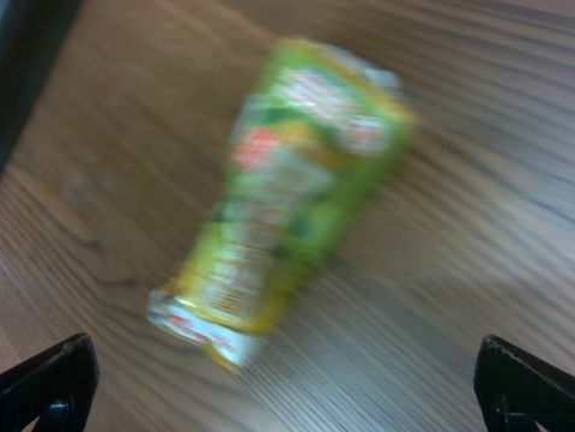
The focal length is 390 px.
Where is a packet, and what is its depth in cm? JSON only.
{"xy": [325, 130], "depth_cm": 13.8}
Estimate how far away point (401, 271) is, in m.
0.174
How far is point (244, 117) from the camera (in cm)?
20.6
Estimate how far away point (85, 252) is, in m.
0.254
